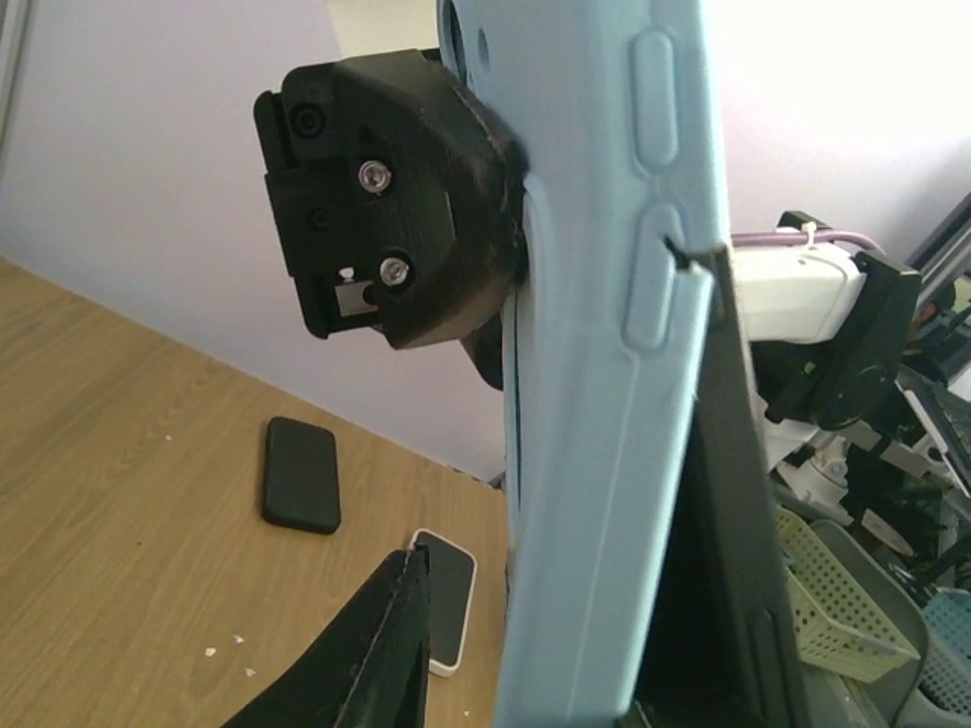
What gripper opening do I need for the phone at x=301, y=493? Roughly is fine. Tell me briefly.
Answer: About 7 cm, judging by the image.
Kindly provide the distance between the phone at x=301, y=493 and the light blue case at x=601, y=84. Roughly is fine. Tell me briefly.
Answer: approx 58 cm
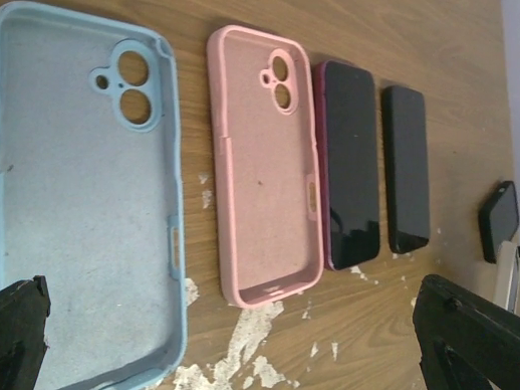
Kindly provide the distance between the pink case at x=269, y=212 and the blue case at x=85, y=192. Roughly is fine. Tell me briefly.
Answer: approx 11 cm
